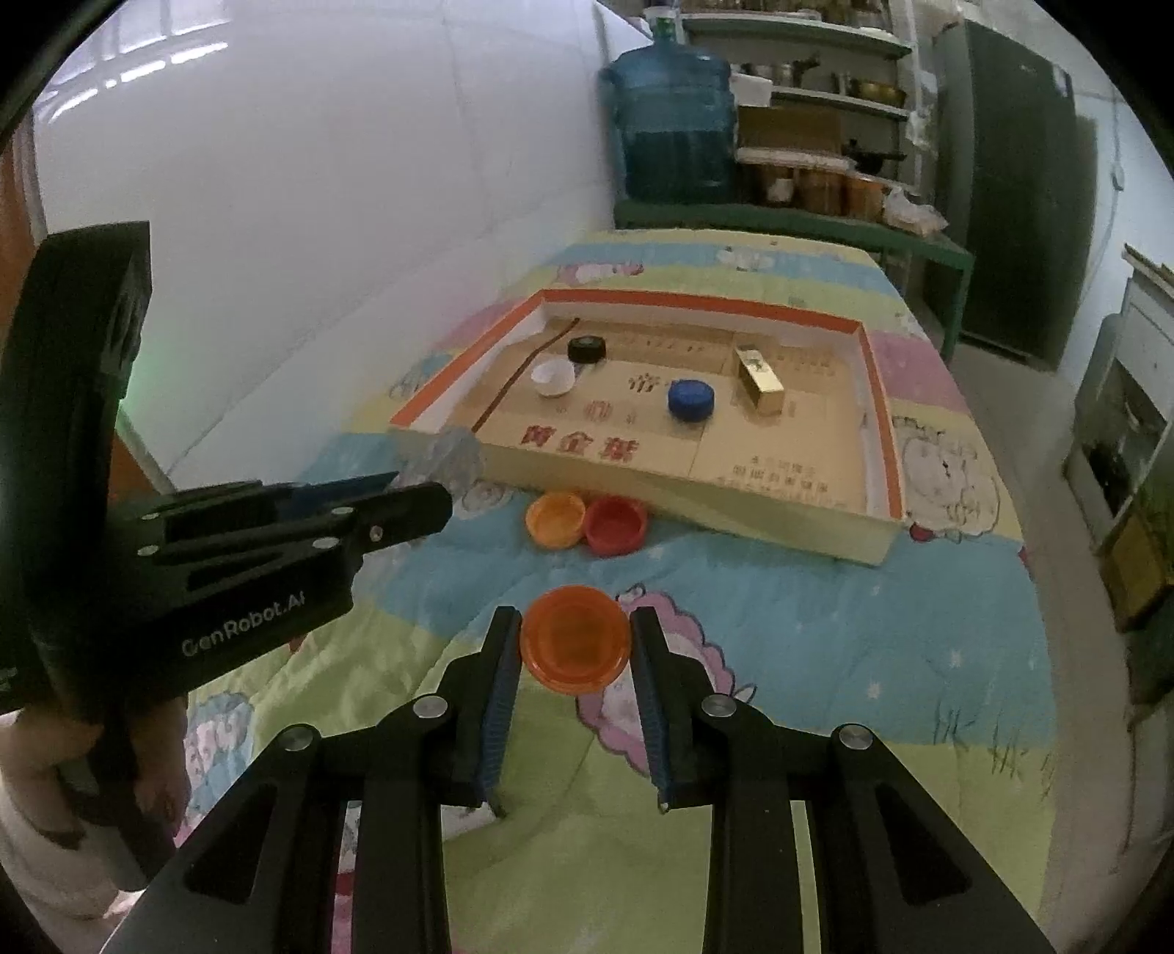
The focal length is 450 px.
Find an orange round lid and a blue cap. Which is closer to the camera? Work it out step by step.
Orange round lid: at (577, 637), depth ≈ 11.4 cm
Blue cap: at (690, 398), depth ≈ 27.1 cm
Compare the depths: 11.4 < 27.1
Closer: orange round lid
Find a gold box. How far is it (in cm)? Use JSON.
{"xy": [756, 376], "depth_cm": 27.2}
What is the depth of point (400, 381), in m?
0.383
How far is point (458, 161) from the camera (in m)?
0.391
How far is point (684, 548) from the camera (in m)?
0.213
